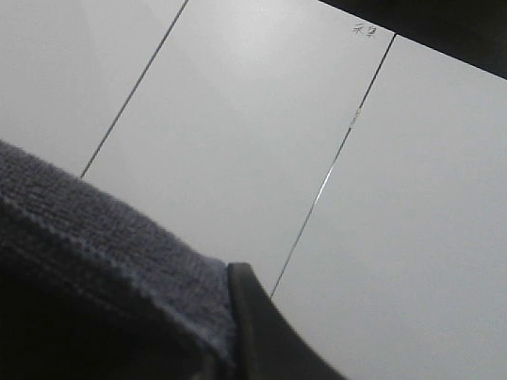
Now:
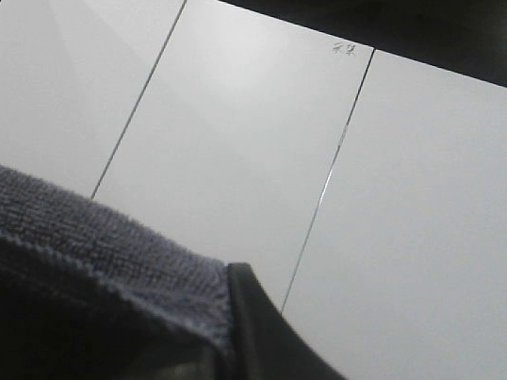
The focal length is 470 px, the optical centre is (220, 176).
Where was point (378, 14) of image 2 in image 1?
[391, 11]
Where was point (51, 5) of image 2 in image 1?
out of view
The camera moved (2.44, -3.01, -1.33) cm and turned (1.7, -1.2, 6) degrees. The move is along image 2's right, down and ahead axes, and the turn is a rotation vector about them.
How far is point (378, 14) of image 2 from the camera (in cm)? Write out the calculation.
Match in image 1: (391, 11)
Lens distortion: small
Corrected for the turn = (391, 11) rotated by (-1.7, 1.2, -6) degrees = (383, 8)
Parallax in y = 8 − 14 = -6 px, too small to triangulate
Estimated depth ≈ 273.3 cm
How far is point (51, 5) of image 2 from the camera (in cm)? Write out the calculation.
Match in image 1: out of view, so can't triangulate
Estimated depth ≈ 97.4 cm
